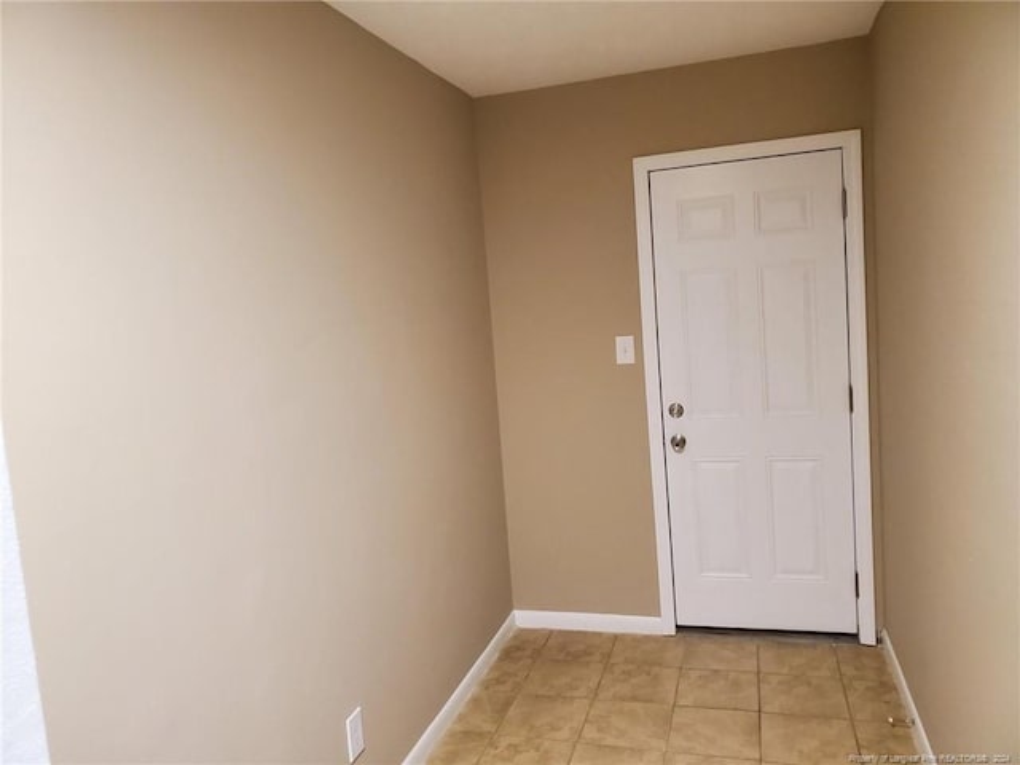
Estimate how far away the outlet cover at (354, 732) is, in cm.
223.4
